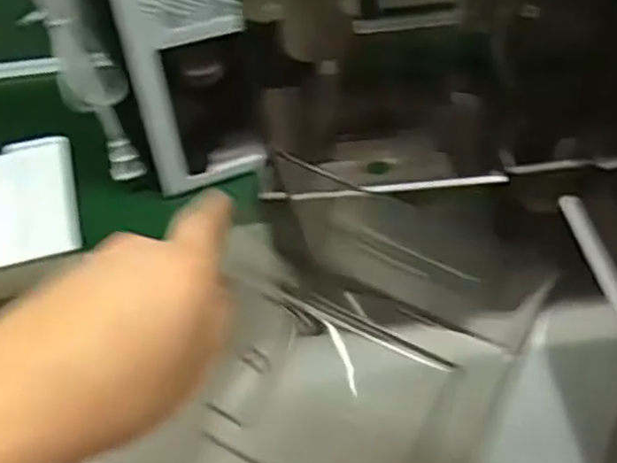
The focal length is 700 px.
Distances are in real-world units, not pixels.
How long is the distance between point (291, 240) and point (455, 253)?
134mm

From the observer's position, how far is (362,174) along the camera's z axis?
1.628 ft

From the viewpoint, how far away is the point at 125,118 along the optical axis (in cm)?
71.3

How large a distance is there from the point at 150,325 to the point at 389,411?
0.805 ft

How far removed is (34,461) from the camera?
0.22 m

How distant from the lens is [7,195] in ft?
1.64

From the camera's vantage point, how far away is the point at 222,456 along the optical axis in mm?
402

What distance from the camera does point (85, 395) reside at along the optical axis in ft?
0.75

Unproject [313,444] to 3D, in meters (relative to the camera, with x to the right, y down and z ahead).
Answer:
(0.004, 0.139, 0.445)

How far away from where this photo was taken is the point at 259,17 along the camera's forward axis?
41.5 cm

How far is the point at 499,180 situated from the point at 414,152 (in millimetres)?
63

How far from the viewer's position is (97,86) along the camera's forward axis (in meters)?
0.71

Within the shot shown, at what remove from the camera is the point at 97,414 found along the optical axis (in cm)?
23.2

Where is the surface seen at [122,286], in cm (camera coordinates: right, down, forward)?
(-6.5, 2.0, 25.2)

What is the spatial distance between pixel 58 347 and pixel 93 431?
3.0 cm

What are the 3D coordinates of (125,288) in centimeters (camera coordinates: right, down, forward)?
(-6.4, 2.1, 25.2)
